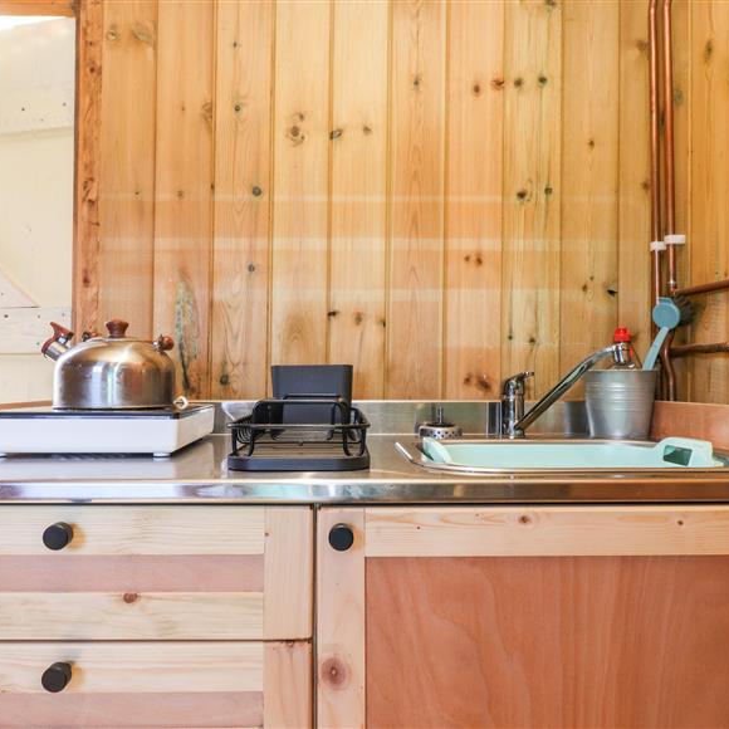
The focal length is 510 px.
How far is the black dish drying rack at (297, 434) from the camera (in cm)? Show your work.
Edges: (230, 434), (367, 434)
Physical size ≈ 25.2 cm
Size in the image = 367 − 230 = 137 px
Distance = focal length × physical size ÷ size in the image = 510 × 25.2 ÷ 137 = 93.8 cm
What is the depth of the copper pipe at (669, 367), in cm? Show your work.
Edges: (667, 336), (673, 401)
Physical size ≈ 16.7 cm
Size in the image = √((673 − 667)² + (401 − 336)²) = 65 px
Distance = focal length × physical size ÷ size in the image = 510 × 16.7 ÷ 65 = 131.0 cm
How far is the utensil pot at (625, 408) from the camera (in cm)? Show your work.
Edges: (585, 402), (654, 402)
Physical size ≈ 16.2 cm
Size in the image = 654 − 585 = 69 px
Distance = focal length × physical size ÷ size in the image = 510 × 16.2 ÷ 69 = 119.7 cm
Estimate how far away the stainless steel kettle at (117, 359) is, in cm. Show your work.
Edges: (41, 348), (173, 347)
Physical size ≈ 25.1 cm
Size in the image = √((173 − 41)² + (348 − 347)²) = 132 px
Distance = focal length × physical size ÷ size in the image = 510 × 25.1 ÷ 132 = 97.0 cm
